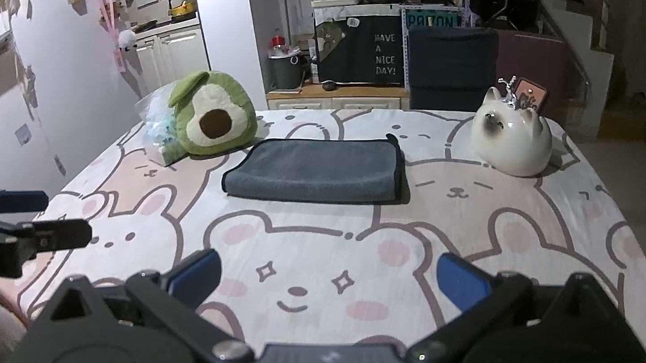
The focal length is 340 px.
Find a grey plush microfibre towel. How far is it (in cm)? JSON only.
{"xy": [298, 170], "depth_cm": 58.8}
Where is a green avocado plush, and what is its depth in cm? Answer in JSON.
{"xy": [213, 109], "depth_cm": 66.3}
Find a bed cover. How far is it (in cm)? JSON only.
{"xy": [331, 274], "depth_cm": 40.9}
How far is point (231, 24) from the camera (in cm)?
215.9
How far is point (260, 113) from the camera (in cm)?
85.3
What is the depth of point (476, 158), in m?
0.591
